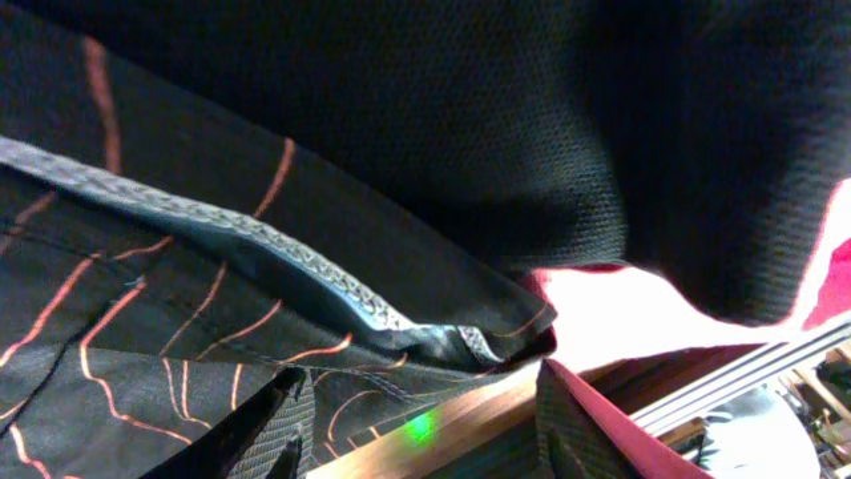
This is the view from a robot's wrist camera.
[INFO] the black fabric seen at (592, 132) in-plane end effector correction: right by 2 centimeters, then up by 6 centimeters
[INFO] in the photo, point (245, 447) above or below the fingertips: below
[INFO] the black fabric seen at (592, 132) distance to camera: 5 centimeters
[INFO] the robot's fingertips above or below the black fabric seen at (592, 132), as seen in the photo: below
